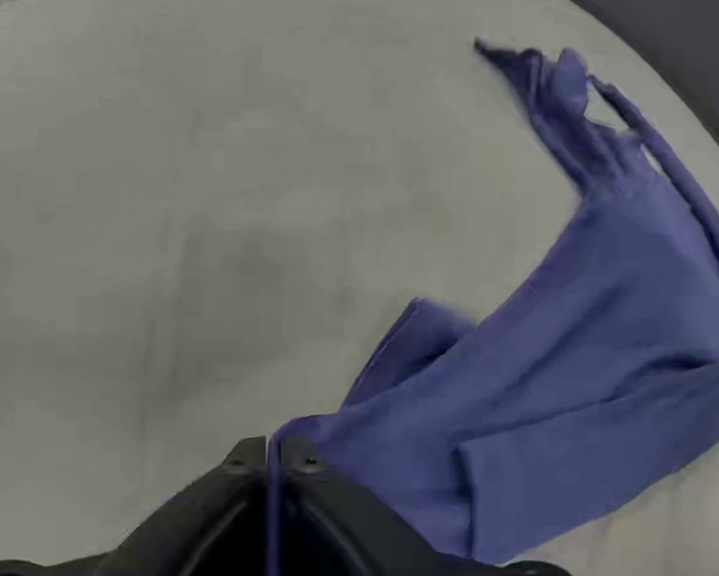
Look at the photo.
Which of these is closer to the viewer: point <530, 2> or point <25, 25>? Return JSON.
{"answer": "point <25, 25>"}
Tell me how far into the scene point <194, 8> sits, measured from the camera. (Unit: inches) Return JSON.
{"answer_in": 13.1}
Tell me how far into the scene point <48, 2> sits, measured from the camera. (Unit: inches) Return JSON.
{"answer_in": 13.1}
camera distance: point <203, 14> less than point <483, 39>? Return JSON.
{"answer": true}
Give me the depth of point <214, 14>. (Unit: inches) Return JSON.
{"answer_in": 12.9}
